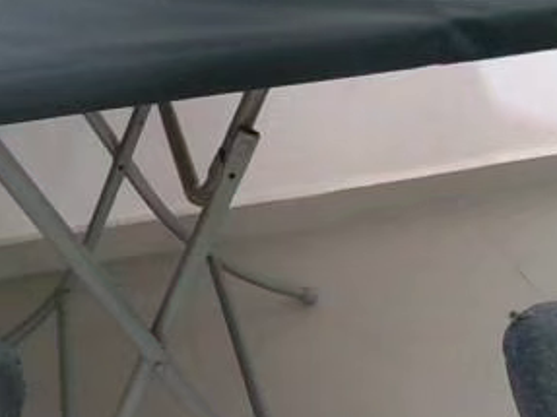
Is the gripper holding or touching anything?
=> Nothing that can be seen.
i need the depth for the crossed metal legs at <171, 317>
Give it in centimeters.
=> 76
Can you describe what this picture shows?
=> A dark-covered surface stands on crossed metal legs over a pale floor beside a light wall, with parts of the gripper at the lower edges.
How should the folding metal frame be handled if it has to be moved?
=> Grip it firmly by a solid part of the frame and keep clear of the pivots, where it could pinch.
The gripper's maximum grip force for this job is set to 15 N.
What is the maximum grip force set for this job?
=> The maximum grip force is set to 15 N.
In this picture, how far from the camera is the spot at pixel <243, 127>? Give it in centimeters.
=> 72
